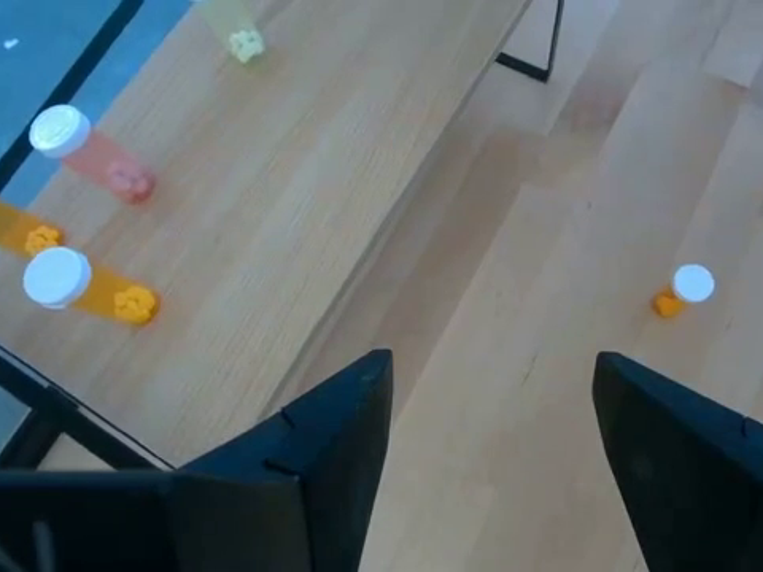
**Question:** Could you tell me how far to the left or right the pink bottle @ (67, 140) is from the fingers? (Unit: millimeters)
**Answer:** 194 millimeters to the left.

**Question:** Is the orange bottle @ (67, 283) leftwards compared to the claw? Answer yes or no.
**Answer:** Yes.

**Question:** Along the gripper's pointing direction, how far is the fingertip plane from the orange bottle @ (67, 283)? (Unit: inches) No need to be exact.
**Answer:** Approx. 5 inches.

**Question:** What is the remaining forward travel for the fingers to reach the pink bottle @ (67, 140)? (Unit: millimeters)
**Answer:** Approx. 159 millimeters.

